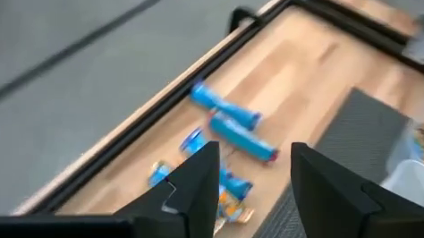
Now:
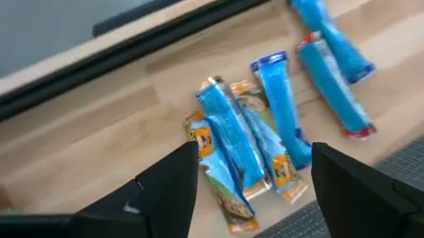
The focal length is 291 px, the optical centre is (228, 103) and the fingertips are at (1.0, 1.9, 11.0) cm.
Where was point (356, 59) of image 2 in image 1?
[247, 114]
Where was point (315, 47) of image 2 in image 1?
[217, 117]
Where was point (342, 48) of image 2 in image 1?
[235, 111]
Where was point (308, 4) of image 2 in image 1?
[202, 95]
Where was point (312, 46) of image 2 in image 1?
[214, 117]
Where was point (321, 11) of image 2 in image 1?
[213, 96]
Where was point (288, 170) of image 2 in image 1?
[231, 202]
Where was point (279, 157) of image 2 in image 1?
[221, 194]
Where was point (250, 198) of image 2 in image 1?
[216, 232]
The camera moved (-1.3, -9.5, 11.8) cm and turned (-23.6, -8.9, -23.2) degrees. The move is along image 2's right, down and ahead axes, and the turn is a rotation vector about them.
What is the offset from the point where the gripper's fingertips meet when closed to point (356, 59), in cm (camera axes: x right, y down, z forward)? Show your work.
Same point in image 1: (247, 114)
Lens distortion: small
With the camera's turn undone = (247, 114) rotated by (23.6, 8.9, 23.2) degrees = (315, 8)
Disparity in y = 8 − 59 = -51 px
Pixels from centre = 8 − 103 = -95 px
Depth = (focal length × move down − pixels from centre × move ahead) ÷ disparity = (291 × (-9.5) − (-95) × 11.8) ÷ (-51) = (-2764.5 − (-1121)) ÷ (-51) = -1643.5 ÷ (-51) = 32.2 cm
Right of the camera = (x − centre x) × depth ÷ focal length = (356 − 228) × 32.2 ÷ 291 = 14.2 cm
Down from the camera = (y − centre y) × depth ÷ focal length = (59 − 103) × 32.2 ÷ 291 = -4.9 cm
From the fingertips = (right, down, depth) − fingertips = (14.2, -4.9, 32.2) − (1.0, 1.9, 11.0) = (13.2, -6.8, 21.2) cm
Between the fingers? no
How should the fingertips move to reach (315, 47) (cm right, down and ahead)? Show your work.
Same point in image 1: (217, 117)
Lens distortion: small
With the camera's turn undone = (217, 117) rotated by (23.6, 8.9, 23.2) degrees = (283, -1)
Disparity in y = -1 − 47 = -48 px
Pixels from centre = -1 − 103 = -104 px
Depth = (focal length × move down − pixels from centre × move ahead) ÷ disparity = (291 × (-9.5) − (-104) × 11.8) ÷ (-48) = (-2764.5 − (-1227.2)) ÷ (-48) = -1537.3 ÷ (-48) = 32.0 cm
Right of the camera = (x − centre x) × depth ÷ focal length = (315 − 228) × 32.0 ÷ 291 = 9.6 cm
Down from the camera = (y − centre y) × depth ÷ focal length = (47 − 103) × 32.0 ÷ 291 = -6.2 cm
From the fingertips = (right, down, depth) − fingertips = (9.6, -6.2, 32.0) − (1.0, 1.9, 11.0) = (8.6, -8.1, 21.0) cm
Between the fingers? no
